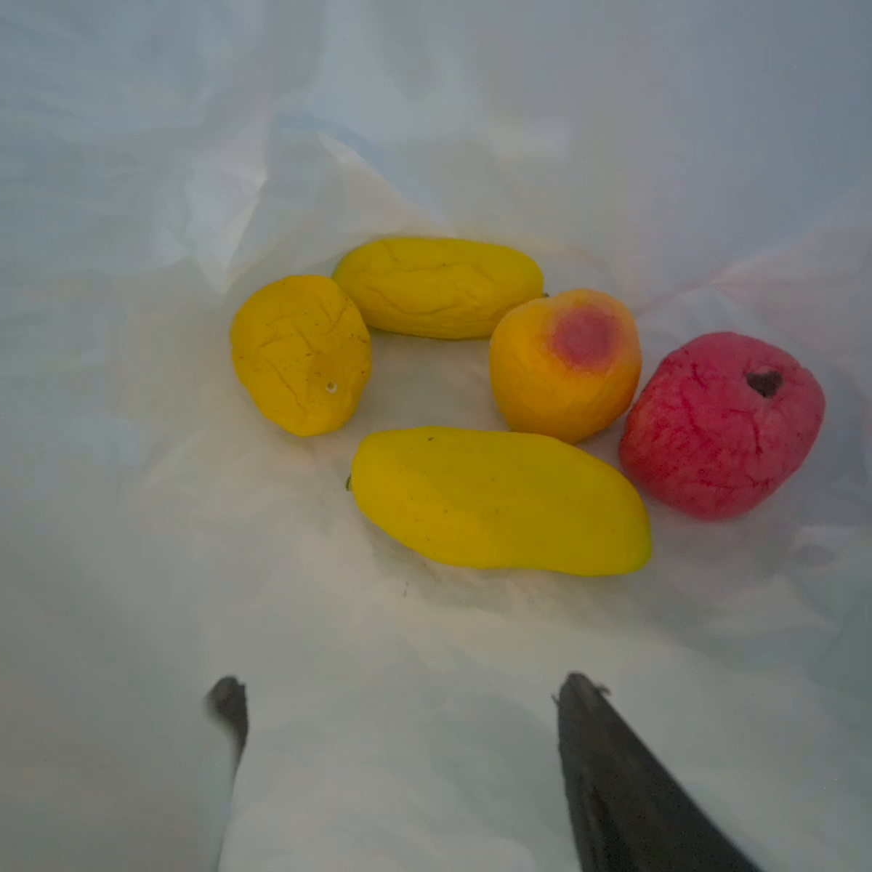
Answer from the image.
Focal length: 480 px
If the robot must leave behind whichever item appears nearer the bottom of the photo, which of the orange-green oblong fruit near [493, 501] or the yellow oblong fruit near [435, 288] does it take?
the yellow oblong fruit

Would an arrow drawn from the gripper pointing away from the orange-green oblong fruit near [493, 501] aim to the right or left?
left

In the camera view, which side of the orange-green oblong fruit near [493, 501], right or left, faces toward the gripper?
left

